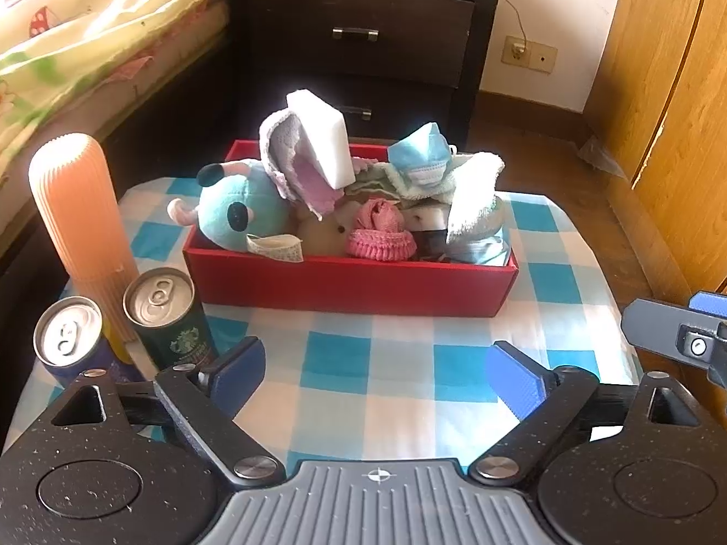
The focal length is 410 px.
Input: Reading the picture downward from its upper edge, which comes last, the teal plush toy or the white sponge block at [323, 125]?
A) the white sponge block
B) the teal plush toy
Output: B
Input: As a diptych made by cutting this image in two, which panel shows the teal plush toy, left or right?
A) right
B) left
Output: B
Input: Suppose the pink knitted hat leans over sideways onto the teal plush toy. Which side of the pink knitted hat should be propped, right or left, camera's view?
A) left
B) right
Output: A
